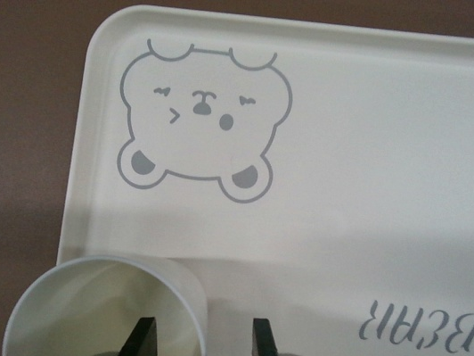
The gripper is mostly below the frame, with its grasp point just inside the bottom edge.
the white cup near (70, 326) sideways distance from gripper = 6.2 cm left
